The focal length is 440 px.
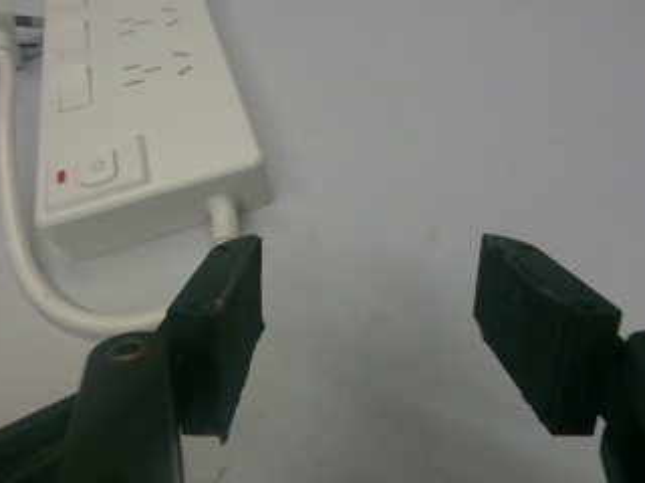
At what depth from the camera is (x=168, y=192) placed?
0.167 metres

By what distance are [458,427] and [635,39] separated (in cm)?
25.3

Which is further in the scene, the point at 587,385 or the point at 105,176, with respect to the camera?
the point at 105,176

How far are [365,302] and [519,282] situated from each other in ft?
0.277

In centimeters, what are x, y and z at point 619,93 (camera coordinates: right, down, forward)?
(15.5, -7.7, 22.4)

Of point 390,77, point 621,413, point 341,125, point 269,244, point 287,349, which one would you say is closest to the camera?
point 621,413

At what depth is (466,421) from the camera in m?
0.137

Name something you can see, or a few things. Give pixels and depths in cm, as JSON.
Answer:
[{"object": "switch", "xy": [93, 172], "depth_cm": 17.4}]

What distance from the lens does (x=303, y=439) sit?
0.137m

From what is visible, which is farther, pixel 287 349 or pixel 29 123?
pixel 29 123

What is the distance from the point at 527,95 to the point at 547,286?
0.187m

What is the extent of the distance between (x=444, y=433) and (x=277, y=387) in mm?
56

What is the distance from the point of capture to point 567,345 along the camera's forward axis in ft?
0.229

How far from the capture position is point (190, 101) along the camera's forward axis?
199 millimetres

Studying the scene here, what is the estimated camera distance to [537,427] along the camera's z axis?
0.135m

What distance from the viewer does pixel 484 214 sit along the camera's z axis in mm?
184

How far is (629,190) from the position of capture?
18.7 centimetres

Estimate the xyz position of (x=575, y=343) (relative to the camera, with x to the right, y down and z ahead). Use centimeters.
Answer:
(4.0, 1.6, 6.9)
